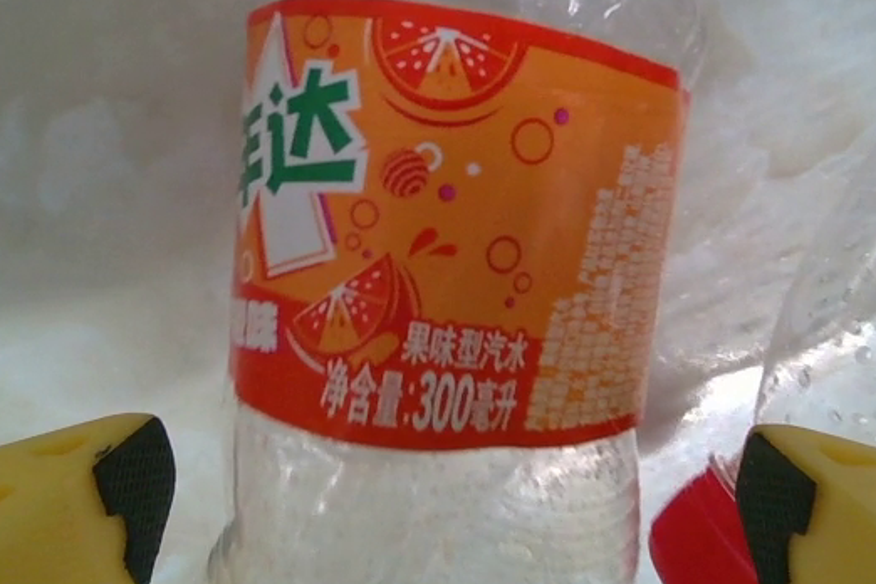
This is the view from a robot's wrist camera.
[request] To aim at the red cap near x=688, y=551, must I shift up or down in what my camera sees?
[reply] down
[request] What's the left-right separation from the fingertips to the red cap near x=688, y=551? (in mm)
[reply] right by 35 millimeters
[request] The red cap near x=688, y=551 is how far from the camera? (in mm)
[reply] 97 millimeters
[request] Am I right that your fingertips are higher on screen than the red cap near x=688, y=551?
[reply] yes
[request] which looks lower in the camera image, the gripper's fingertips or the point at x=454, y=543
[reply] the point at x=454, y=543
